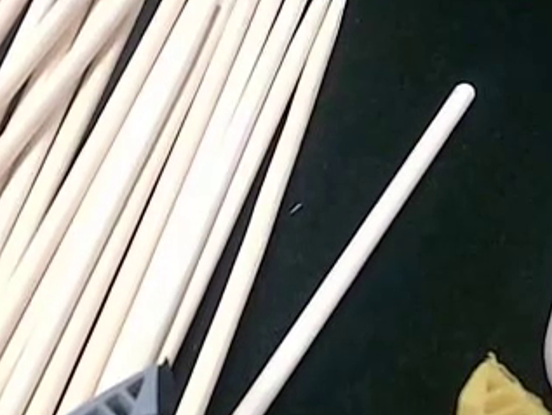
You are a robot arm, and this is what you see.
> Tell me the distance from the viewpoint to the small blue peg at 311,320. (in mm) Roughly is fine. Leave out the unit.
Not in the image.
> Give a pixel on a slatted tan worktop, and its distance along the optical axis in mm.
Slatted tan worktop not visible.
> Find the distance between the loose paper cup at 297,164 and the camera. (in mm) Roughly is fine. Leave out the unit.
No loose paper cup in view.
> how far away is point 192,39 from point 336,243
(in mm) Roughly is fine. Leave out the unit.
64
